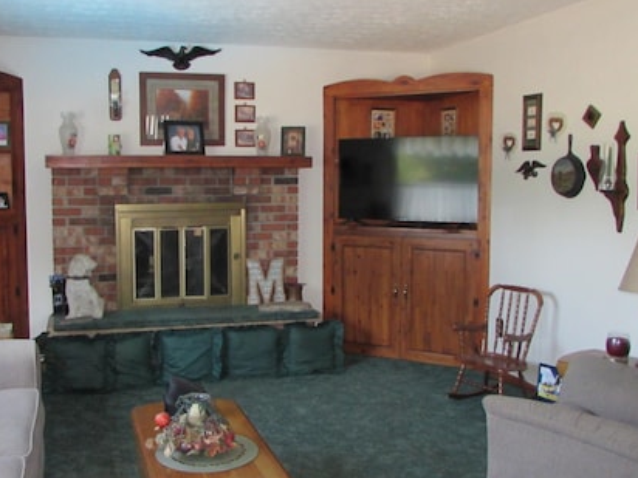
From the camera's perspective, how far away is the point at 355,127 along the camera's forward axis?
551 cm

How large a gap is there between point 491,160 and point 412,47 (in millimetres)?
1109

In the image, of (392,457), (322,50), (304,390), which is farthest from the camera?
(322,50)

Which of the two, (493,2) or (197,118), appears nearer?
(493,2)

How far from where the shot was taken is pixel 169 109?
5038 mm

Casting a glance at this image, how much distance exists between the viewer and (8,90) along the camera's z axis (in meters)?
4.66

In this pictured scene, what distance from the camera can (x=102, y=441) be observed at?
3.54 meters

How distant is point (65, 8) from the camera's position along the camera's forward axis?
12.7 ft

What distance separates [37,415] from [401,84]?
12.1 ft

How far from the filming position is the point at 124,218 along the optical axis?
16.1 feet

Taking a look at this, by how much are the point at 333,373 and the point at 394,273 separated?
95 centimetres

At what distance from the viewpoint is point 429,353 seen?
5.27 metres

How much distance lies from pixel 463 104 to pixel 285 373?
250 centimetres

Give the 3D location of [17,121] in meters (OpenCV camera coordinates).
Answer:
(-2.17, -0.85, 4.68)

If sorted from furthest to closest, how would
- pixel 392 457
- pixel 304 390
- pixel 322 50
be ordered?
pixel 322 50
pixel 304 390
pixel 392 457

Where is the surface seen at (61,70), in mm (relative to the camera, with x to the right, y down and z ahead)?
(-1890, -1239, 4782)

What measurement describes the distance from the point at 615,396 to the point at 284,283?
9.80ft

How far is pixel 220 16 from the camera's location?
4.19m

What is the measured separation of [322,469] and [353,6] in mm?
2624

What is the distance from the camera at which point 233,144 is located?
5.24 m

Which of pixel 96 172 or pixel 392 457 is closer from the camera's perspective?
pixel 392 457

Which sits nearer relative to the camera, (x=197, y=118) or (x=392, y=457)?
(x=392, y=457)

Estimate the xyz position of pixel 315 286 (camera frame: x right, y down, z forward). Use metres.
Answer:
(-0.04, 0.39, 5.53)
